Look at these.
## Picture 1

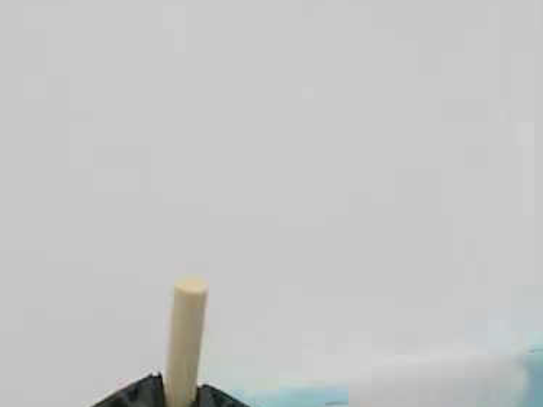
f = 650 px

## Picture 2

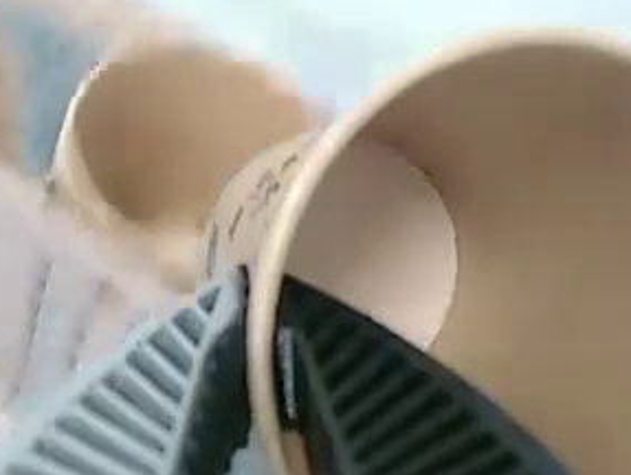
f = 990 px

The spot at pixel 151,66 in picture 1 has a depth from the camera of 30.2 centimetres.
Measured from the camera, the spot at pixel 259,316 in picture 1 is 31.7 centimetres away.
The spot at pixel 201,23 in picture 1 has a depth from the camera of 31.7 centimetres.
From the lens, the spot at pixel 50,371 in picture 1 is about 26.6 centimetres away.
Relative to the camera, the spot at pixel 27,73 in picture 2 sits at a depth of 49.6 centimetres.
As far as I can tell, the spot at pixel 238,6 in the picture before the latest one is 33.1 centimetres from the camera.
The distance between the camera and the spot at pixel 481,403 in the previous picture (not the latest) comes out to 36.1 centimetres.
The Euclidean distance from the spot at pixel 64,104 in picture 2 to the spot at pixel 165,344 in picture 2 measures 40.0 centimetres.
